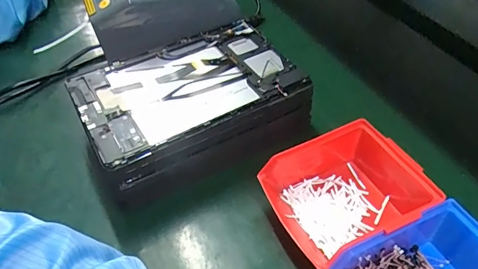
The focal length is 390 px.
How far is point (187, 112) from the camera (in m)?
0.41
